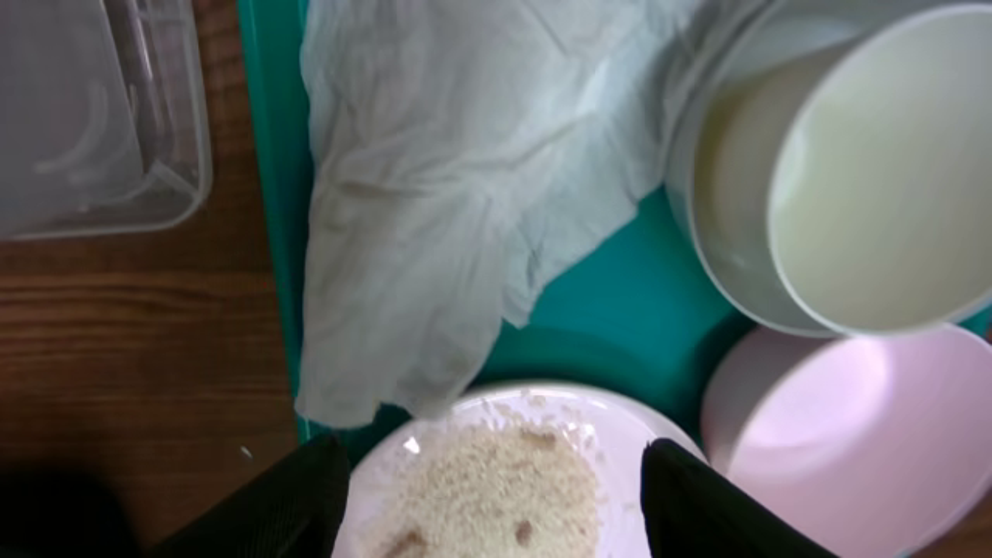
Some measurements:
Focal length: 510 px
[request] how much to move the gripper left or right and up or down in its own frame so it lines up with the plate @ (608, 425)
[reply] Right by 5.2 cm; down by 9.1 cm.
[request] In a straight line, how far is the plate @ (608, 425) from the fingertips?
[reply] 15.2 cm.
